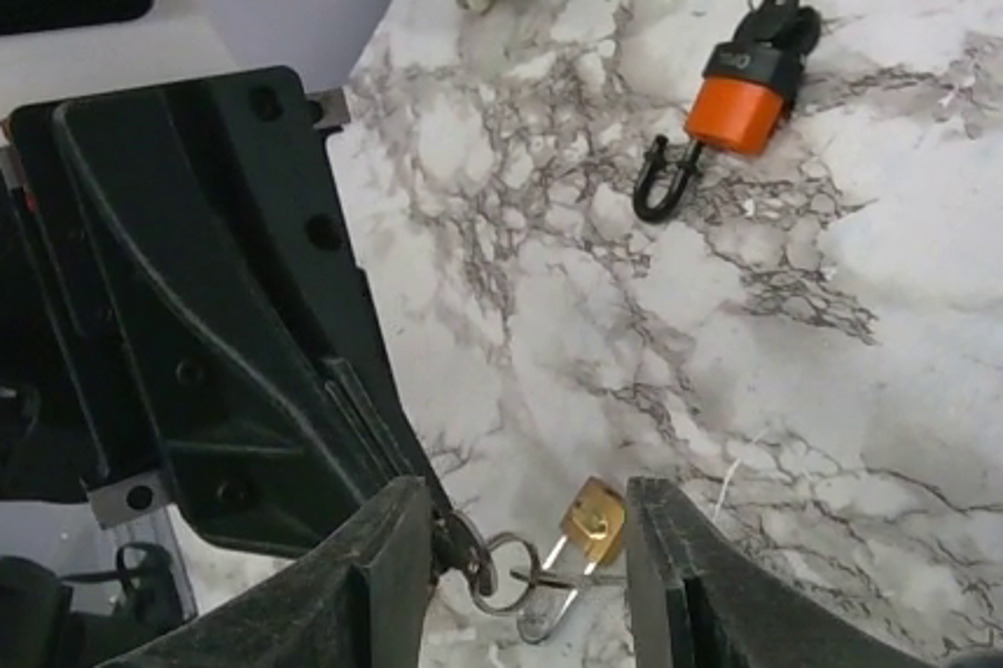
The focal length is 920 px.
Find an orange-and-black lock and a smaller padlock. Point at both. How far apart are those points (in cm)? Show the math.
Orange-and-black lock: at (756, 71), depth ≈ 37.8 cm
Smaller padlock: at (590, 543), depth ≈ 37.3 cm
Offset in the image plane ≈ 20.5 cm
Depth offset = 37.8 - 37.3 = 0.5 cm
Total distance = √(offset in the image plane² + depth offset²) = √(20.5² + 0.5²) = 20.5 cm
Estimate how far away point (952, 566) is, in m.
0.280
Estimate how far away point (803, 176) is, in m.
0.374
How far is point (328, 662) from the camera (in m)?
0.082
